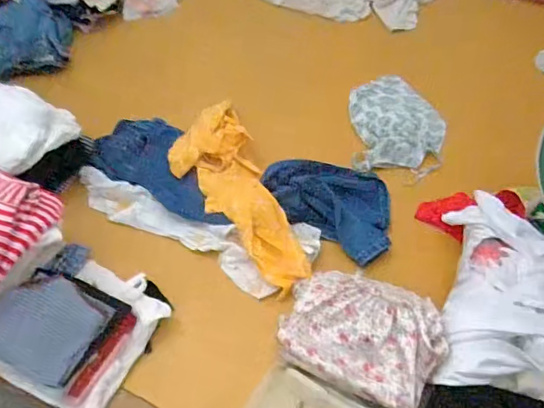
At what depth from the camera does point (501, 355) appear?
74.6 centimetres

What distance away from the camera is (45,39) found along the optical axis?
1.19 m

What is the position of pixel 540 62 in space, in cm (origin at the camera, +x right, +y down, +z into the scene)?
(73.1, -38.6, 127.6)

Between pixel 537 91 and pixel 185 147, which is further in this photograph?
pixel 537 91

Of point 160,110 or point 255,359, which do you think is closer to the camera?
point 255,359

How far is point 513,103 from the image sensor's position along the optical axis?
135.2 centimetres

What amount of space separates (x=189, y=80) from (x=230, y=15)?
0.25 m

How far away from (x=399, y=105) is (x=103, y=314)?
2.857ft

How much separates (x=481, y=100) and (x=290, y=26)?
0.65 metres

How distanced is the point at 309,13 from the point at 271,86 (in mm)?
267

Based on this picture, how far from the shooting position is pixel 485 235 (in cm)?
91.4

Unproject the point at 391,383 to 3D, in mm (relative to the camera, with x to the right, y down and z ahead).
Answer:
(190, 284, 742)

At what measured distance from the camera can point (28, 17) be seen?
1.26 m

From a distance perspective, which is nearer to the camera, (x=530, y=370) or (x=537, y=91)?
(x=530, y=370)

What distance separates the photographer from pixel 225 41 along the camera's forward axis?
1536 mm

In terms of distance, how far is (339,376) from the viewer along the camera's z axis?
2.492 feet

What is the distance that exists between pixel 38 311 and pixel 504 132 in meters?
1.28

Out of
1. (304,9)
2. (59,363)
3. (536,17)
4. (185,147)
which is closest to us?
(59,363)

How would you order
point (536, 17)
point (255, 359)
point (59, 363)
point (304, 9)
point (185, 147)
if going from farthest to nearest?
point (304, 9), point (536, 17), point (185, 147), point (255, 359), point (59, 363)

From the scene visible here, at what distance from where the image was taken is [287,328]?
2.604 ft

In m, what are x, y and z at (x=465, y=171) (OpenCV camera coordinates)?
(0.607, -0.101, 1.470)

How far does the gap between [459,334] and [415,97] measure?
0.70m

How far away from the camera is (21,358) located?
733mm
